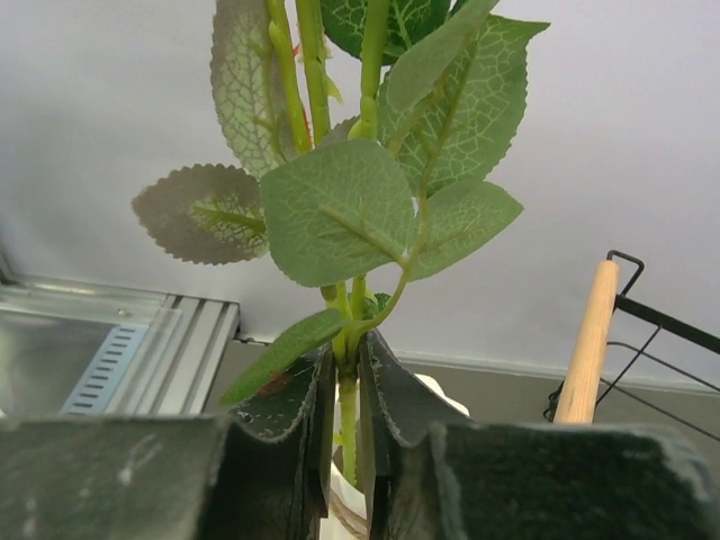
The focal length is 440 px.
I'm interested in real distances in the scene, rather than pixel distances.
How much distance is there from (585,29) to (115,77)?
0.404 metres

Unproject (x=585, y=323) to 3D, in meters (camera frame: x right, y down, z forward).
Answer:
(0.160, 0.035, 0.310)

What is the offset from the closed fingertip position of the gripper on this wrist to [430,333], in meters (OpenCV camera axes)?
(0.093, 0.056, 0.413)

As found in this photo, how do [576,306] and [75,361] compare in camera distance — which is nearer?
[75,361]

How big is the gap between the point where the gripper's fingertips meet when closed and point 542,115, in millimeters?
335

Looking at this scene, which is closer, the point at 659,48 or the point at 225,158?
the point at 659,48

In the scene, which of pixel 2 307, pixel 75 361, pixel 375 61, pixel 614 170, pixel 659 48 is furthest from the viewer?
pixel 2 307

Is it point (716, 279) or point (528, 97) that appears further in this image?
point (716, 279)

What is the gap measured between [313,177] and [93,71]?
0.420 metres

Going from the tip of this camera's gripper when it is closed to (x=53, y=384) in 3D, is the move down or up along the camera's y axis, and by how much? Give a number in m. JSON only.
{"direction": "down", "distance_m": 0.091}

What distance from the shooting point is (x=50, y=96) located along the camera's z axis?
40.9 cm

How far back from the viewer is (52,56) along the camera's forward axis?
38.7 centimetres

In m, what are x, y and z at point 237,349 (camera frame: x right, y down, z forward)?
(-0.140, 0.087, 0.506)

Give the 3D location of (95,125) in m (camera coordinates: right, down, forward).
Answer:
(-0.258, -0.144, 0.425)

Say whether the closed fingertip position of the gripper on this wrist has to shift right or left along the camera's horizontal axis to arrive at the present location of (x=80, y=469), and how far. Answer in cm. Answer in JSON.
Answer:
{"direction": "left", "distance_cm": 1.6}

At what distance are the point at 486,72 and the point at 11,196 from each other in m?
0.565

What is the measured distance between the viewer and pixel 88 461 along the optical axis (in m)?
0.031

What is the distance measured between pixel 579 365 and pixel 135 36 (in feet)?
1.413

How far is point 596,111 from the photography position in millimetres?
385

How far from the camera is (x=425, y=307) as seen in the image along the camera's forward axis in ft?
1.760

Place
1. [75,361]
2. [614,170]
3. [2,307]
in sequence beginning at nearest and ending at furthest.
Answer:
[614,170] < [75,361] < [2,307]

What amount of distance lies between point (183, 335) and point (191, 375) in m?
0.059

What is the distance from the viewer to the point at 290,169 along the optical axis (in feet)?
0.266

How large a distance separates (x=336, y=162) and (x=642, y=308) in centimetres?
42.6

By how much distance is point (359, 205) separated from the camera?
88mm

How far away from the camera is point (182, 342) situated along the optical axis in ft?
1.635

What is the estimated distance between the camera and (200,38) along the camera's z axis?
1.218 ft
